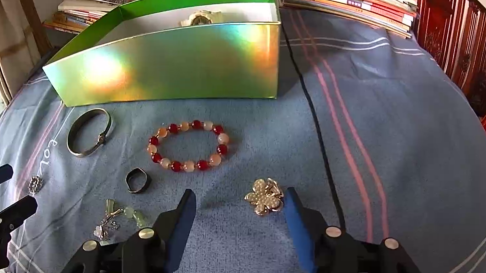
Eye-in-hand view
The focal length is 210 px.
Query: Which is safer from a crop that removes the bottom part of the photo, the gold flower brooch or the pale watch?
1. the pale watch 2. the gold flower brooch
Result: 1
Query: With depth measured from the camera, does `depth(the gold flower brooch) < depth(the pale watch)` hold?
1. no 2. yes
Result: 2
